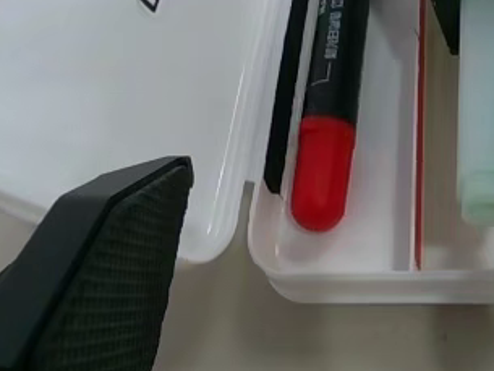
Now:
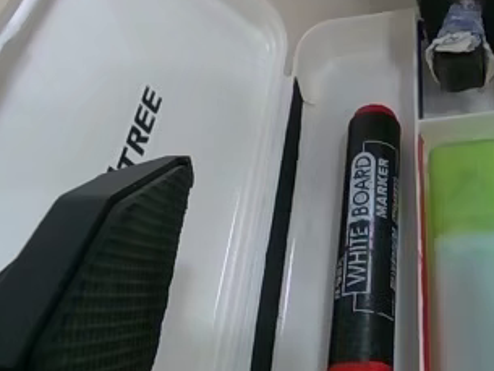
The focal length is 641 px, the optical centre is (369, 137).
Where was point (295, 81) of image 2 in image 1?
out of view
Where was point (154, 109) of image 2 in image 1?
out of view
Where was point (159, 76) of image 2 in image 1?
out of view
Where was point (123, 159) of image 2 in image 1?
out of view
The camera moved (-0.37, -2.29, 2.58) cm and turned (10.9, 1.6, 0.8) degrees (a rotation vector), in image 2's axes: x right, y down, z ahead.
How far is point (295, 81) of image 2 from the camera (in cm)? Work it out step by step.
In image 1: out of view, so can't triangulate
Depth ≈ 24.8 cm
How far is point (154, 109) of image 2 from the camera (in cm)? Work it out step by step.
In image 1: out of view, so can't triangulate
Depth ≈ 18.2 cm
